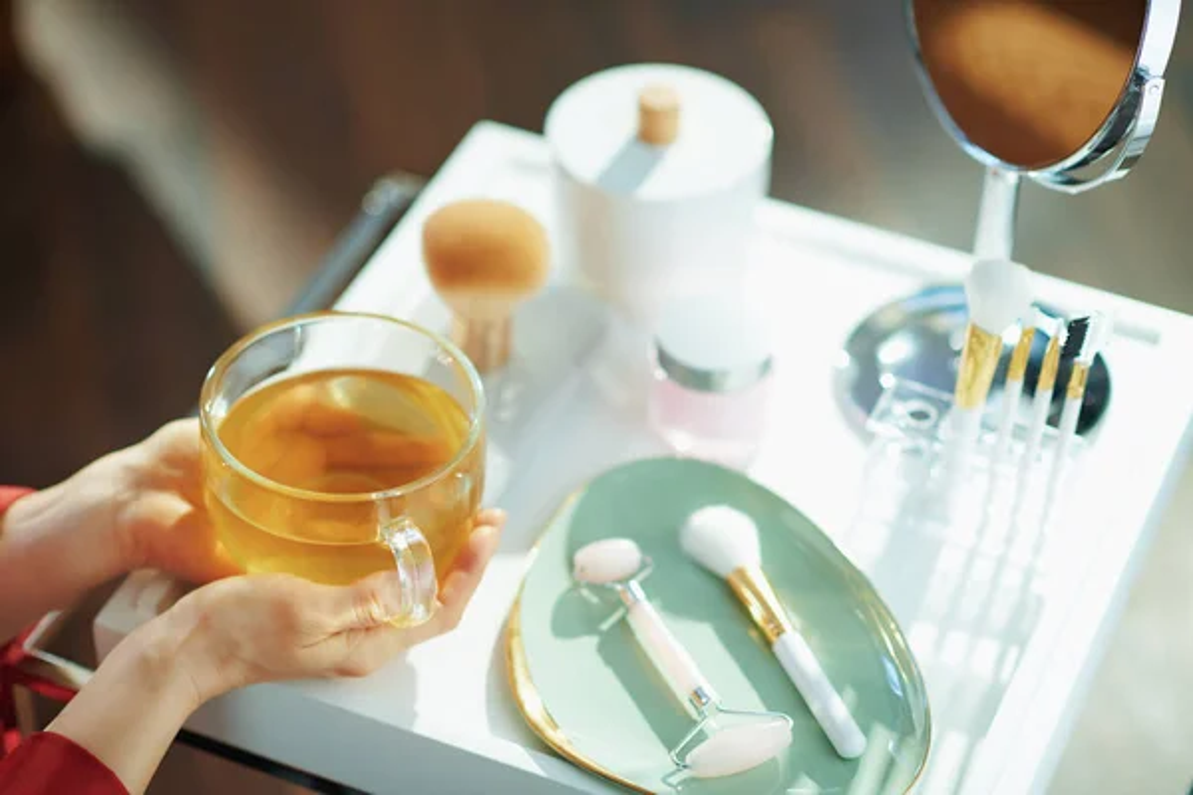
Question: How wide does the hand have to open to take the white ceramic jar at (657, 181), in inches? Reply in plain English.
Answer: Side to side, the width of the white ceramic jar at (657, 181) is about 3.8 in.

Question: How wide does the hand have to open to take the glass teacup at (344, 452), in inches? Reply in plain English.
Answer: Side to side, the width of the glass teacup at (344, 452) is about 4.5 in.

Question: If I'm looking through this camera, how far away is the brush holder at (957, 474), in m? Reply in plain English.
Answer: Looking through the camera, the brush holder at (957, 474) is about 1.048 m away.

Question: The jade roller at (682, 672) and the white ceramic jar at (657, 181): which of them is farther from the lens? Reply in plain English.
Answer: Between the white ceramic jar at (657, 181) and the jade roller at (682, 672), the one that lies farther from the camera is the white ceramic jar.

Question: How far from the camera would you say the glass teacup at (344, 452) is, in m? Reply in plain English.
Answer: The glass teacup at (344, 452) has a depth from the camera of 0.986 m.

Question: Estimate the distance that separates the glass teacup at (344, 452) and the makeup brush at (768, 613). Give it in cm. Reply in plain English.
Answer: The segment joining the glass teacup at (344, 452) and the makeup brush at (768, 613) has a length of 18.4 cm.

